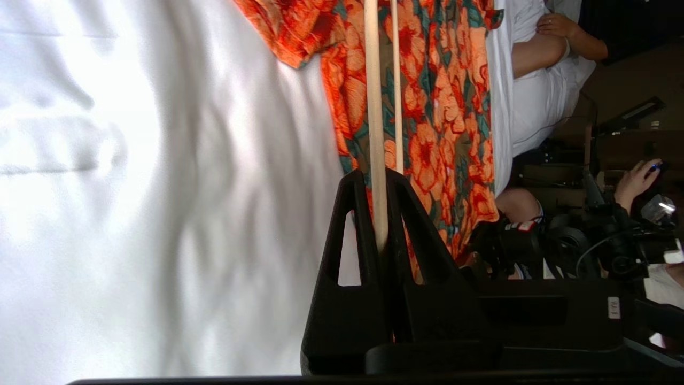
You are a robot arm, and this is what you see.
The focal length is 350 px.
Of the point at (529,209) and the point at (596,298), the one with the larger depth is the point at (529,209).
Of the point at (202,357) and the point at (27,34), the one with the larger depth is the point at (202,357).
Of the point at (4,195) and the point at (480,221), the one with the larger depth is the point at (480,221).
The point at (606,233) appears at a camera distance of 643 mm.
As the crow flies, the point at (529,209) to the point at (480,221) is 960 mm.
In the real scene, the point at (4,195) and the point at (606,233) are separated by 815 mm, point to point.
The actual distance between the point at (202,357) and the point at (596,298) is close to 454 mm.
